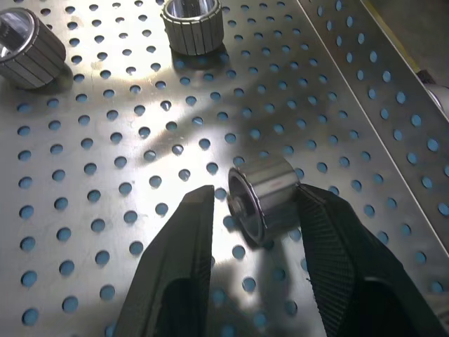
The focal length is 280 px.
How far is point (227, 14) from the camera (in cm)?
18.2
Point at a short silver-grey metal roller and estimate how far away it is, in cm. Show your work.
Location: (193, 21)
Edge pixels: (165, 27), (222, 27)
Size in pixels = 222 - 165 = 57 px
Physical size ≈ 3.2 cm
Depth = focal length × physical size / size in pixels = 280 × 3.2 / 57 = 15.7 cm
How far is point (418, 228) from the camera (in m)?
0.132
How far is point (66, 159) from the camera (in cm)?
13.2
